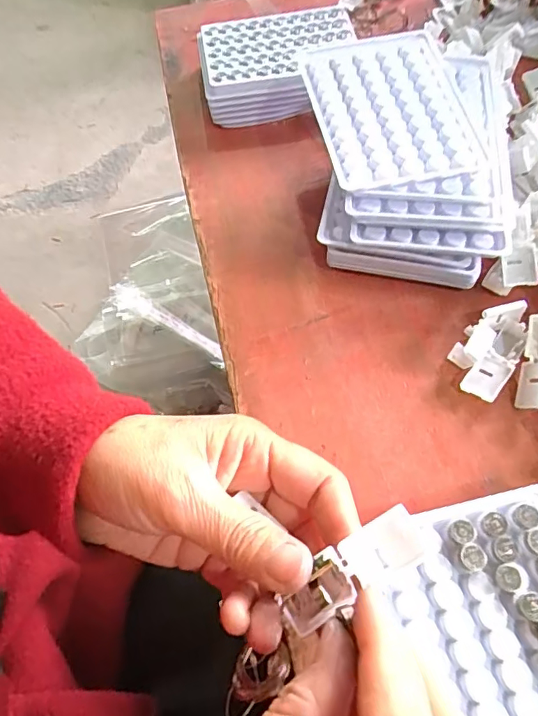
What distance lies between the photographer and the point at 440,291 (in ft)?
1.056

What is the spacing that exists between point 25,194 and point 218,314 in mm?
983

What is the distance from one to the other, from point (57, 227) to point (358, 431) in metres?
0.965

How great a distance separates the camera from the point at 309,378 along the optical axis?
0.296m

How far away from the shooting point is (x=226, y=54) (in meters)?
0.396

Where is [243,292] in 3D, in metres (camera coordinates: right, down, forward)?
(-0.017, -0.043, 0.329)

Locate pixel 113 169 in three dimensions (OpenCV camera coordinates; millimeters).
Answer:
(-349, -423, 1122)

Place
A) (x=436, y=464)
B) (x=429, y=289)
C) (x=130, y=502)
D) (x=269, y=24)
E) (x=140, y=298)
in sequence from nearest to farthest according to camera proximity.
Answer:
1. (x=130, y=502)
2. (x=436, y=464)
3. (x=429, y=289)
4. (x=269, y=24)
5. (x=140, y=298)

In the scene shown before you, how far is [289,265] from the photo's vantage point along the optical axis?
1.100 feet

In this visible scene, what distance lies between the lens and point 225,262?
339 mm

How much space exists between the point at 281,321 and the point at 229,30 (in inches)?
10.39

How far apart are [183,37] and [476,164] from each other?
0.326 metres

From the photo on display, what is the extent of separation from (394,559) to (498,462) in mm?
128

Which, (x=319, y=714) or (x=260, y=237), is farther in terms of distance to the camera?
(x=260, y=237)

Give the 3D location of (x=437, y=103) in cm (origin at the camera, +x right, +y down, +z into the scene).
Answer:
(10.6, -16.1, 31.6)

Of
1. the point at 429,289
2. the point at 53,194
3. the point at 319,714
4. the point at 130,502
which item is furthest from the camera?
the point at 53,194

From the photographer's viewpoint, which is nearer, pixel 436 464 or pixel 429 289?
pixel 436 464

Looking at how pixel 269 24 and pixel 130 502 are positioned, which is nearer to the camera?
pixel 130 502

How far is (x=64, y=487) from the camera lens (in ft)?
0.614

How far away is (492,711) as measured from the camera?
20.3 cm

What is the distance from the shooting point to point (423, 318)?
31.1cm

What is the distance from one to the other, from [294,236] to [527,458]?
7.82 inches

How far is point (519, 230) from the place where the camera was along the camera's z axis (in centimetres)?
31.4
